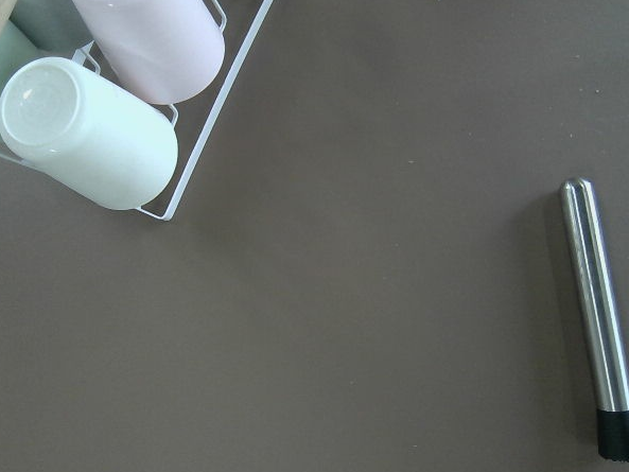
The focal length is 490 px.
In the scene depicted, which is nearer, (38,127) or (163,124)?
(38,127)

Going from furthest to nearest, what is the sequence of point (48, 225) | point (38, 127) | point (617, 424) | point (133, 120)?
point (48, 225), point (617, 424), point (133, 120), point (38, 127)

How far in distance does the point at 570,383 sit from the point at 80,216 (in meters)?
0.41

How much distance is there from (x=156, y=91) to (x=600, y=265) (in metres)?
0.34

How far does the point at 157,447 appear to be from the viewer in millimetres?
393

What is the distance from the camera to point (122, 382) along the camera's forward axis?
399mm

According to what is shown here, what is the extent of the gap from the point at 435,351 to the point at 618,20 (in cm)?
30.1

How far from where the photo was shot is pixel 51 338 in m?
0.41

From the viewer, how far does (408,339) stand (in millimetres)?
387

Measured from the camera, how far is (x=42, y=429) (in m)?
0.40

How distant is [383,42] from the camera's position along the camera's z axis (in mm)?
407

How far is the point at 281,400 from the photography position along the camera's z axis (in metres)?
0.39

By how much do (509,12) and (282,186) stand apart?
230 millimetres

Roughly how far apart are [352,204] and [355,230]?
0.02 metres

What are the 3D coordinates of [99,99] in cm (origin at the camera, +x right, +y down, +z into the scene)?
(-11.2, -7.1, 25.7)

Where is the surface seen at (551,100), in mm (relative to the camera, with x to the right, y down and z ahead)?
(187, -108, 395)

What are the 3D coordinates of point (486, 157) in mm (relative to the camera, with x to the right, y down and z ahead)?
(136, -62, 395)

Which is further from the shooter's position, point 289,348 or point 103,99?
point 289,348

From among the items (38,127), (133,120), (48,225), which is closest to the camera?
(38,127)

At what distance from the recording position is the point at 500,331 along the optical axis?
384mm

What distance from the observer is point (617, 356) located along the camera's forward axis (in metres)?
0.36

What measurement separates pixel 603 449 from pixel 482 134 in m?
0.25
